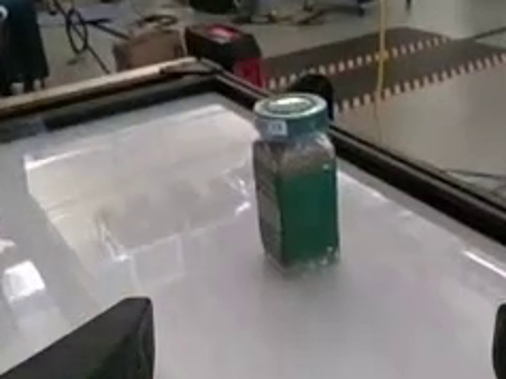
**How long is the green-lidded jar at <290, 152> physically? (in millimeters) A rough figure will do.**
It measures roughly 112 mm.

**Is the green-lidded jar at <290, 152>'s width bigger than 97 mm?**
nope

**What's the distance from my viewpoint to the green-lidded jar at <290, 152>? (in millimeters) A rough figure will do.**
Approximately 427 mm.

